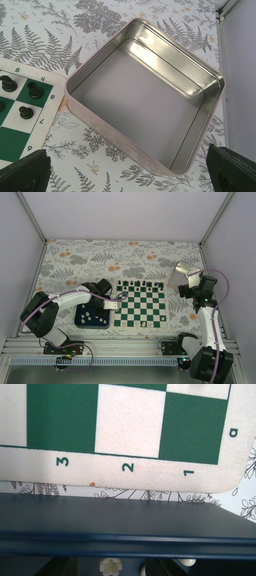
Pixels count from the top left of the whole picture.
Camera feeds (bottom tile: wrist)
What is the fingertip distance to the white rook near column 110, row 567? 6 mm
